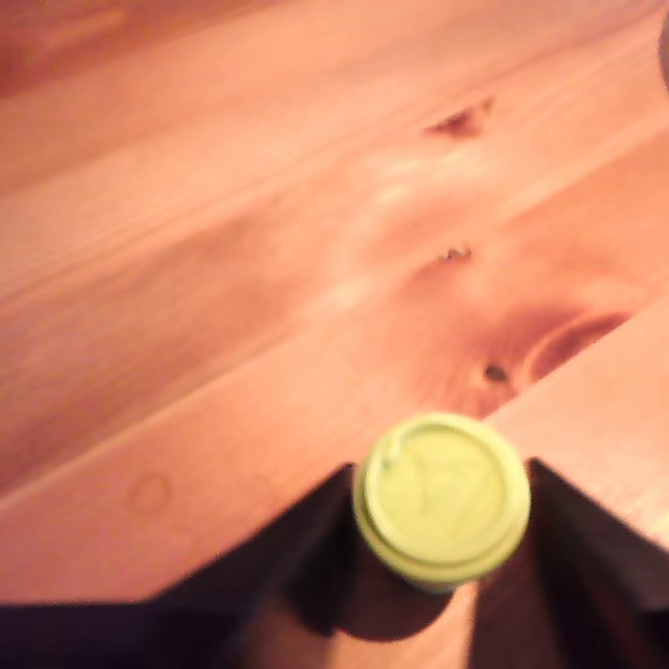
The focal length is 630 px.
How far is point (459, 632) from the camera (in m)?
0.12
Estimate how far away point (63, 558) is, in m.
0.13
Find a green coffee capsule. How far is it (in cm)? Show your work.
Position in the image: (442, 496)
Endpoints: (375, 442), (507, 555)
Span in pixels = √((507 - 375)² + (555 - 442)²) = 174 px
Real span ≈ 2.9 cm
Depth = focal length × real span / span in pixels = 630 × 2.9 / 174 = 10.5 cm
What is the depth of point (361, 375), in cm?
15.8
